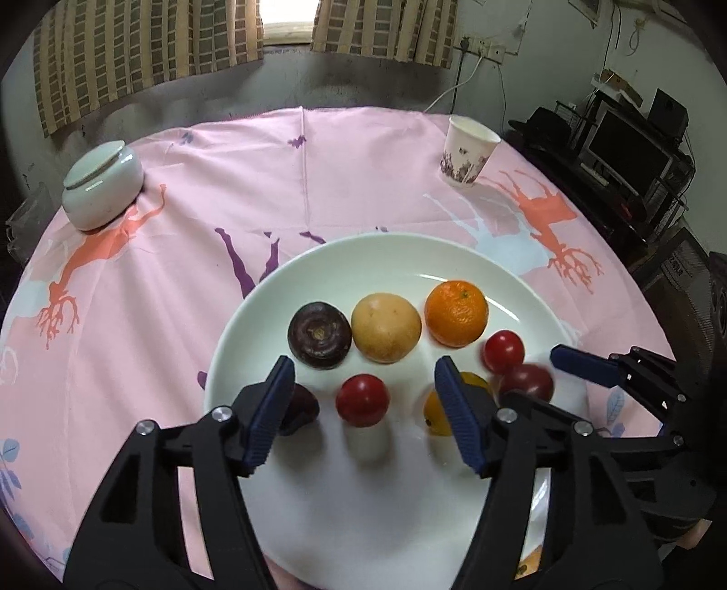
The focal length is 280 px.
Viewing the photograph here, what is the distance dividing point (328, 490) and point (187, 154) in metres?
0.458

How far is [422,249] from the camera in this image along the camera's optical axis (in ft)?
0.728

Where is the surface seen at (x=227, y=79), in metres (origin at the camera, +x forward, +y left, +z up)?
(0.650, 0.450, 0.696)

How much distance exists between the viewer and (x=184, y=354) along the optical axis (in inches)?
6.45

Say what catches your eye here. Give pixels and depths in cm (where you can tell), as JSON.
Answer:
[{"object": "pink tablecloth", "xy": [318, 182], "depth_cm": 31.4}, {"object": "dark plum", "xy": [298, 409], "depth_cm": 13.8}, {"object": "lidded pale jar", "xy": [102, 186]}, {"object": "dark fruit", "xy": [320, 335], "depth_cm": 16.8}, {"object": "paper cup", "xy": [468, 152], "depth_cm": 30.0}, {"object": "white plate", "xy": [318, 522], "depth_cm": 11.4}]

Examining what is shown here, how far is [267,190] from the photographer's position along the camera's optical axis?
297 mm

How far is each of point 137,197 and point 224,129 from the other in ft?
0.667

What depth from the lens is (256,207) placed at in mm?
278

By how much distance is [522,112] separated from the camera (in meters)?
0.949

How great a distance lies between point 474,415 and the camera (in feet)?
0.251

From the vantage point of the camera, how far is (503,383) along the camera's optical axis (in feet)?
0.512

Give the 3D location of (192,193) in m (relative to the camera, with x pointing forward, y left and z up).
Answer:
(0.279, 0.206, 0.115)

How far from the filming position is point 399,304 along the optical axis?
17.5 cm

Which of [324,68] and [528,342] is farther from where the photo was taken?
[324,68]

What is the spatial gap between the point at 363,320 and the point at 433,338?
2.44 inches

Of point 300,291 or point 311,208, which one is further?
point 311,208

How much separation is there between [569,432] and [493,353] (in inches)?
4.59

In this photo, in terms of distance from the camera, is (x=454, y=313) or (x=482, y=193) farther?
(x=482, y=193)
